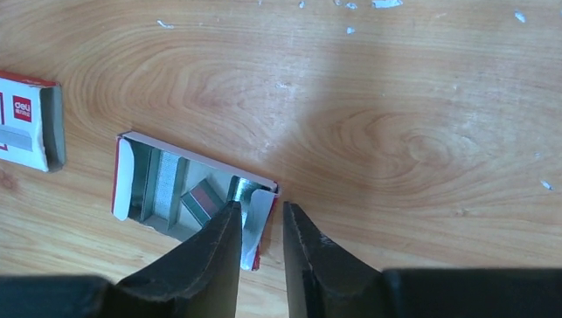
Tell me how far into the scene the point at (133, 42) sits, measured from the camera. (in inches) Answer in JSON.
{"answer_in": 5.7}
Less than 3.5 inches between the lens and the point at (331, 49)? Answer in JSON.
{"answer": false}
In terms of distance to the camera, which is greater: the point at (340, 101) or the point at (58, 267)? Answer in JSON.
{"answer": "point at (58, 267)"}
